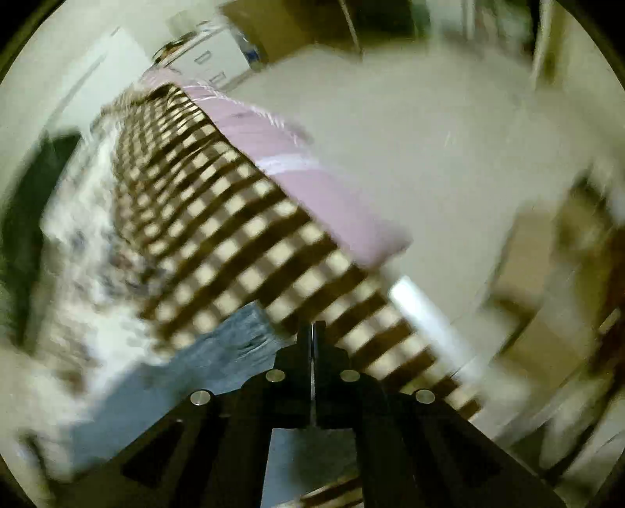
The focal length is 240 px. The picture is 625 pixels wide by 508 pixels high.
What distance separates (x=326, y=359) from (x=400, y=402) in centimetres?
3.5

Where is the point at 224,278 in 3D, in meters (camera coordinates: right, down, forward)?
(-0.070, 0.012, 0.188)

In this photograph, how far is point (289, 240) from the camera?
0.190 meters

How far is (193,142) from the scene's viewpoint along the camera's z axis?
25.1 centimetres

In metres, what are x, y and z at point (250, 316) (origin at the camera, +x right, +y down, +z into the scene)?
(-0.045, 0.040, 0.176)

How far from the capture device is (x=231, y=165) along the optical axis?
8.80 inches

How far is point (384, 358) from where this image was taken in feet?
0.559

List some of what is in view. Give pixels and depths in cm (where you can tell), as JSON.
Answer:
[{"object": "pants", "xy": [176, 375]}, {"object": "pink sheet", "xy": [312, 179], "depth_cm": 23.3}]

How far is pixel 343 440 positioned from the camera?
0.143 m

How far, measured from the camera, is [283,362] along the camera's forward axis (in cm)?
9.0

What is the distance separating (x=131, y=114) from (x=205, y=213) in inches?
22.03

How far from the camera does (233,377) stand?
0.166 metres

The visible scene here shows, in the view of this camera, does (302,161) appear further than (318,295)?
Yes

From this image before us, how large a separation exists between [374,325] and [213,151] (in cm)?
24.3

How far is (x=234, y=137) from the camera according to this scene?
255mm

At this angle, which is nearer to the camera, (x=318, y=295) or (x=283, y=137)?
(x=318, y=295)

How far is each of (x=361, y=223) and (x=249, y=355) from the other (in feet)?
0.499
